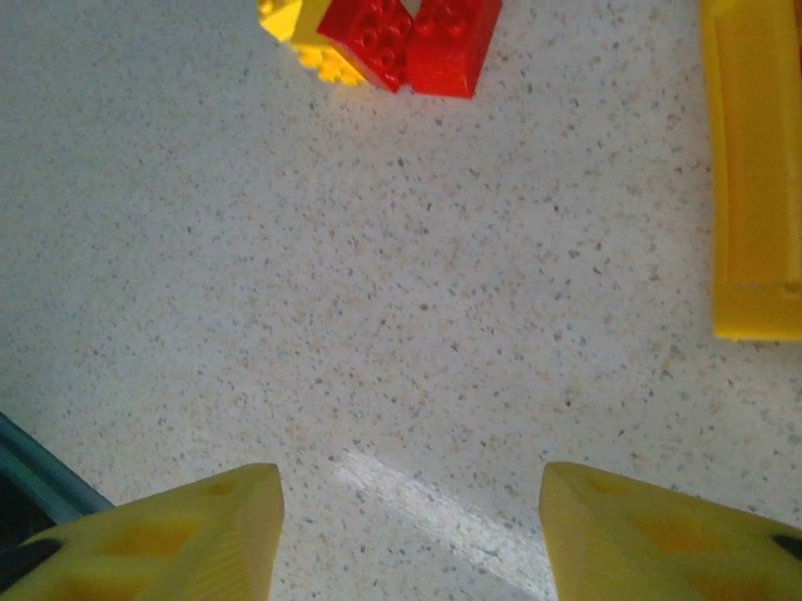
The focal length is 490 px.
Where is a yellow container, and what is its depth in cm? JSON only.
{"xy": [753, 36], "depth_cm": 14.3}
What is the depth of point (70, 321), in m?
0.37
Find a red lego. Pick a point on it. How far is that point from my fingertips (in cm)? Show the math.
Where the fingertips would meet: at (410, 487), depth ≈ 9.3 cm
Red lego: at (453, 30), depth ≈ 21.2 cm
Forward = object depth - fingertip depth = 21.2 - 9.3 = 11.9 cm
Right of the fingertips ≈ 2.0 cm
Down from the fingertips ≈ -15.4 cm
Straight-line distance = sqrt(forward^2 + right^2 + down^2) = sqrt(11.9^2 + 2.0^2 + (-15.4)^2) = 19.6 cm
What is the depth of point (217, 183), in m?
0.31
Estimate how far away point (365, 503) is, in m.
0.24
